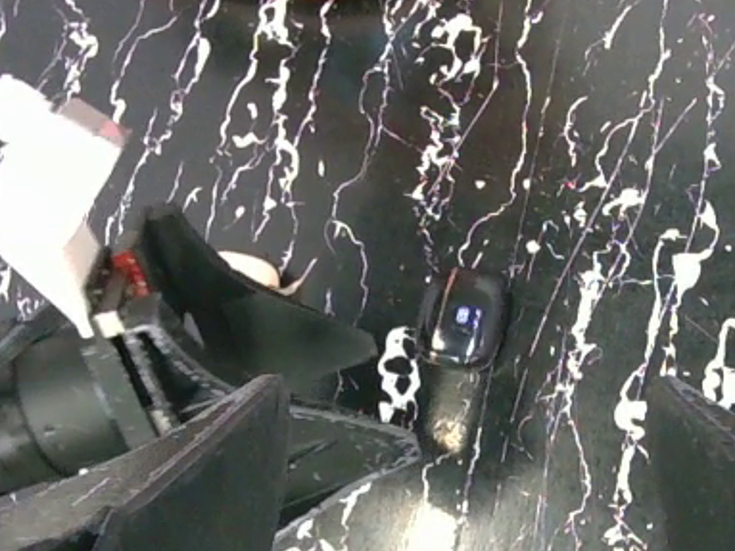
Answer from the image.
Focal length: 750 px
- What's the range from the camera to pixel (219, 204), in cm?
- I'd estimate 48.9 cm.
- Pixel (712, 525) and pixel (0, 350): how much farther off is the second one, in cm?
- It's 19.9 cm deeper.
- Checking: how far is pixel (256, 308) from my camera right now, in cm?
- Roughly 36.3 cm from the viewpoint.
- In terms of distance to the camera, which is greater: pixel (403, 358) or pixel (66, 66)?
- My answer is pixel (66, 66).
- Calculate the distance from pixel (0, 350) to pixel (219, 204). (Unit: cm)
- Straight line: 20.8 cm.
